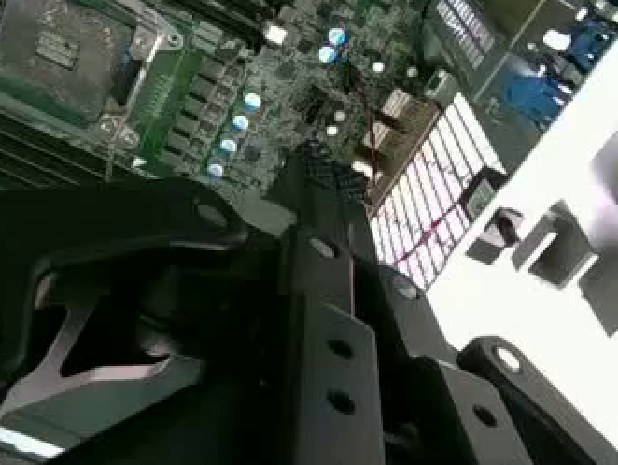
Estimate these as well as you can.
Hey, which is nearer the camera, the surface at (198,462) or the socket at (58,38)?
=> the surface at (198,462)
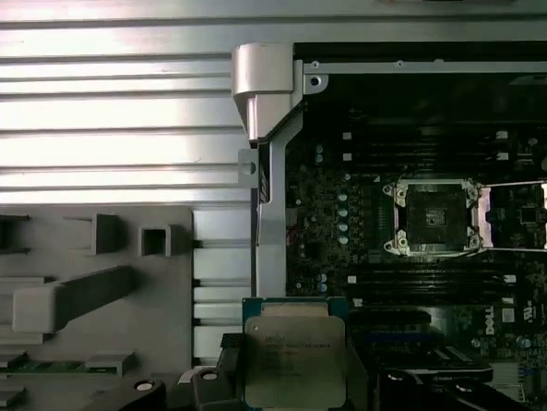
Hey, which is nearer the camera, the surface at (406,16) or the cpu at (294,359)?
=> the cpu at (294,359)
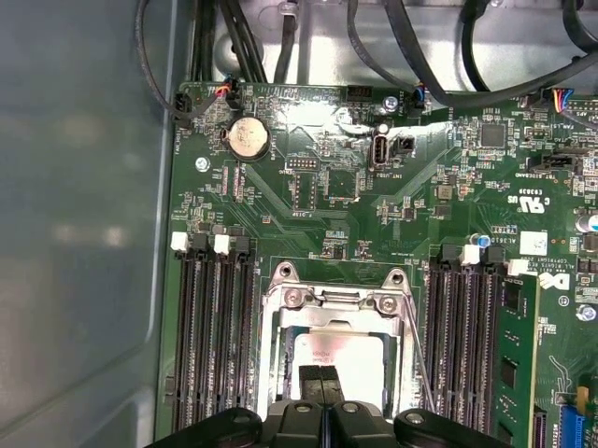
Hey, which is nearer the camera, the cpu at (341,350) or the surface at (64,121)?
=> the surface at (64,121)
